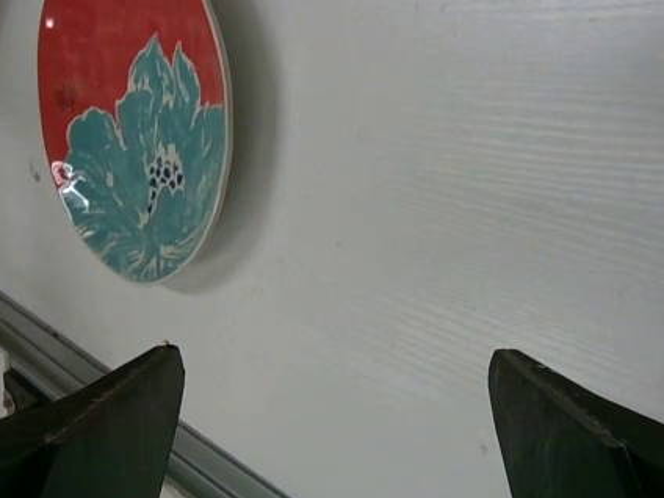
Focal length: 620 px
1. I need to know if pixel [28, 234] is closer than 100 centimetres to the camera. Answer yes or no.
yes
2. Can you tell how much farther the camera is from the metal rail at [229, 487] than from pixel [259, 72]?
about 8.6 centimetres
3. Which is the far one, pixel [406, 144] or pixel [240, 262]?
pixel [240, 262]
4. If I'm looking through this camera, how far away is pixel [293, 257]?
about 32.1 centimetres
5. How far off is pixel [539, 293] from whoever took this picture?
about 23.1 centimetres
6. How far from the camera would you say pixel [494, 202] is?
about 23.8 centimetres
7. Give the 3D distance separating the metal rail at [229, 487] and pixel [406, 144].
about 26.6 centimetres
